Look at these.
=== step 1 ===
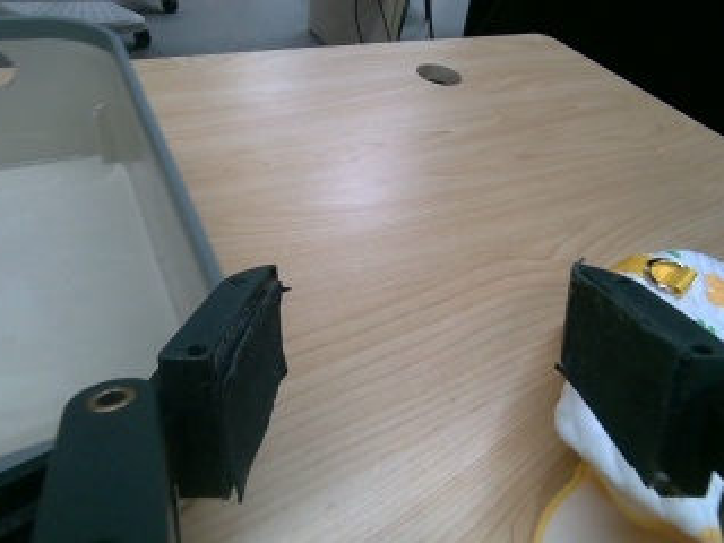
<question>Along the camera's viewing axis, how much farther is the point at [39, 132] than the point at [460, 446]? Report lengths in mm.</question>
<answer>81</answer>
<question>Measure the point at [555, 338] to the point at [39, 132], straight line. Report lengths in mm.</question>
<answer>339</answer>
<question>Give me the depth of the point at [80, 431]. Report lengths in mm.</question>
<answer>61</answer>
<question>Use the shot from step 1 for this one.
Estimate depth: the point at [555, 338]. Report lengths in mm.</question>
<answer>284</answer>
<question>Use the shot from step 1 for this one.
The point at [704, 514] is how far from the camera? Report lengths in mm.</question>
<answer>157</answer>
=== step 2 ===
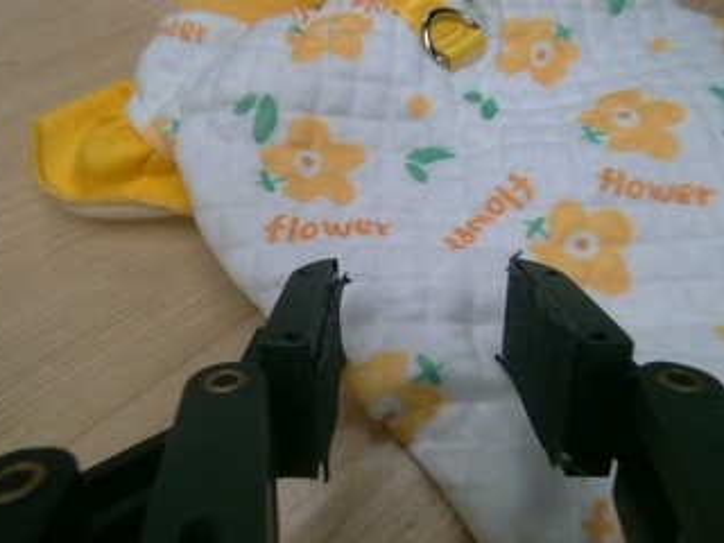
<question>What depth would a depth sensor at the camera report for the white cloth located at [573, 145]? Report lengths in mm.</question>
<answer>138</answer>
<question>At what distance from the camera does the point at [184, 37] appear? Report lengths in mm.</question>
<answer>159</answer>
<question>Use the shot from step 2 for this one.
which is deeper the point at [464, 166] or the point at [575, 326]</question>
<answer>point at [464, 166]</answer>
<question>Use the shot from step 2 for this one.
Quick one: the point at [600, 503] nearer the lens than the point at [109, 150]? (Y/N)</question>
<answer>Y</answer>
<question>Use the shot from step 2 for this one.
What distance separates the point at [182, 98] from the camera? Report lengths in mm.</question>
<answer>148</answer>
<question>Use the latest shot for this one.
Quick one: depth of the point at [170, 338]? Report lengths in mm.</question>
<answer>130</answer>
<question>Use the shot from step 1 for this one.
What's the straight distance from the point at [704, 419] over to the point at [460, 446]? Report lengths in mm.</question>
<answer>173</answer>
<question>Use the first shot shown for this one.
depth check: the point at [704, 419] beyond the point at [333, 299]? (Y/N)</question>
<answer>N</answer>
